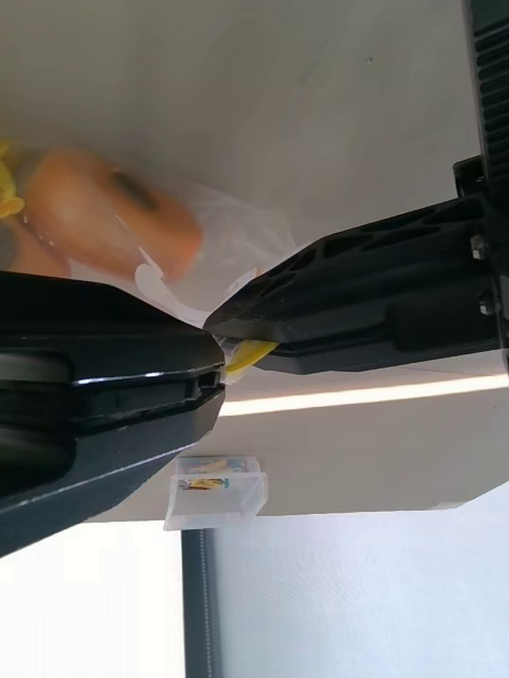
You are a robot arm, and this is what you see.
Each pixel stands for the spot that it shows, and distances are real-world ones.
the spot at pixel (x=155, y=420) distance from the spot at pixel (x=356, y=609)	1001 mm
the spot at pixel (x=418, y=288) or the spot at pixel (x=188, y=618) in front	the spot at pixel (x=418, y=288)
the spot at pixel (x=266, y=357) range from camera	116 mm
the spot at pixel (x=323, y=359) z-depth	108 mm
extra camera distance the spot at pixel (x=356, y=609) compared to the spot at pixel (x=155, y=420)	813 mm
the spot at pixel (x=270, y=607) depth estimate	854 mm
